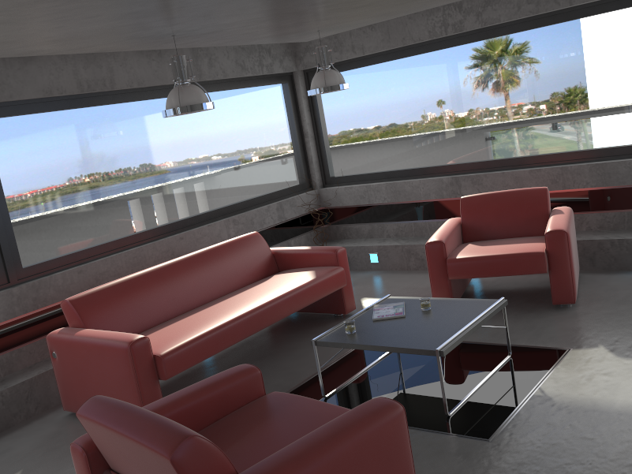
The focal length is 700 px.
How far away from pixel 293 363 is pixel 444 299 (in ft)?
4.34

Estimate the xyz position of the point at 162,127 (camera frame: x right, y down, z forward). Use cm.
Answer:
(-158, -112, 712)

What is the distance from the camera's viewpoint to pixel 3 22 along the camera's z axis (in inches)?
137

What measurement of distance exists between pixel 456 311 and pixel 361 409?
2072mm

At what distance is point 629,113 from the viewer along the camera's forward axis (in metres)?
6.77

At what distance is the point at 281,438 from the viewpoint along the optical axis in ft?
10.4

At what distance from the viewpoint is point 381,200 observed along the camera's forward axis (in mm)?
8406

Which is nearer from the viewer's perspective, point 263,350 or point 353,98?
point 263,350

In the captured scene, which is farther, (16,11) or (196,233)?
(196,233)

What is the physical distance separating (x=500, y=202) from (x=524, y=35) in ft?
6.02

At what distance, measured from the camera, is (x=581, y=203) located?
23.1 feet

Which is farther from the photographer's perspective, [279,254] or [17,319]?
[279,254]

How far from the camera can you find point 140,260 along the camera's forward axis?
21.8ft

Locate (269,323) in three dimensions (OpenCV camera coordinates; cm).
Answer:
(-37, 69, 556)

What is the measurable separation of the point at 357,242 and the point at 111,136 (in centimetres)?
327

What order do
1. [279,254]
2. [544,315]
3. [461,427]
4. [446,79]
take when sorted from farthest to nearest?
[446,79] → [279,254] → [544,315] → [461,427]

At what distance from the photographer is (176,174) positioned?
724cm

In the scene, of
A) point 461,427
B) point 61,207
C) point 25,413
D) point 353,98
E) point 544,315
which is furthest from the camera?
point 353,98

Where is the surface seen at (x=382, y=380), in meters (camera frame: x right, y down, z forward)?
(0.47, 1.01, 4.96)

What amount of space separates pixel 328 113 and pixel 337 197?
3.48ft

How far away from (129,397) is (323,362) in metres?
1.56

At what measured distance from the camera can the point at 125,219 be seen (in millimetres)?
6709

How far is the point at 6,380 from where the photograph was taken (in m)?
5.42
